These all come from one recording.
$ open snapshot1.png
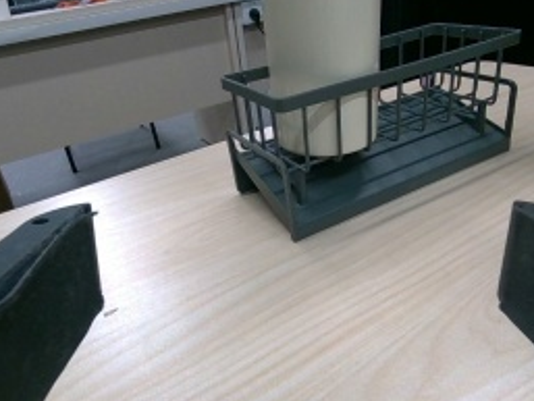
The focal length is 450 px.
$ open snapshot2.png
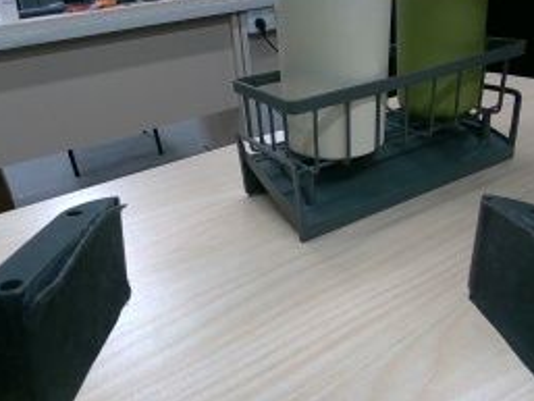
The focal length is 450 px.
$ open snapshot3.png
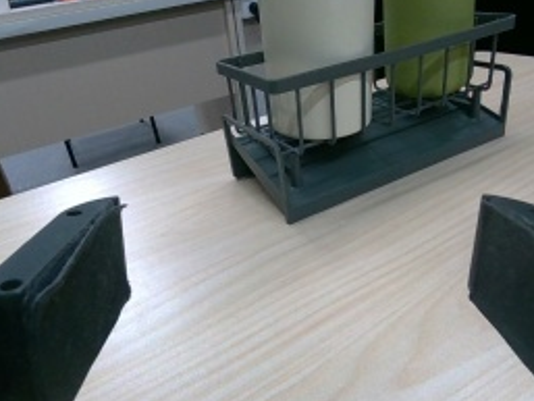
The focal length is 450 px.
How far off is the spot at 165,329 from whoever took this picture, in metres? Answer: About 0.249 metres.
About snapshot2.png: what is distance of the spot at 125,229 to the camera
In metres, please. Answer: About 0.372 metres.
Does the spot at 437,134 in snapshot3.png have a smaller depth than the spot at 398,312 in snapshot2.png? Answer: No.
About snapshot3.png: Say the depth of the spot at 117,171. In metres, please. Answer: About 0.449 metres.
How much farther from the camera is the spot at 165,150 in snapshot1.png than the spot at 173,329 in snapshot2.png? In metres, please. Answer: 2.003 metres.
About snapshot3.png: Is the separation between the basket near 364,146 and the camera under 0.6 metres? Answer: Yes.
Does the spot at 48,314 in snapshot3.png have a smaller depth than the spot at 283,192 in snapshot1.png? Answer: Yes.
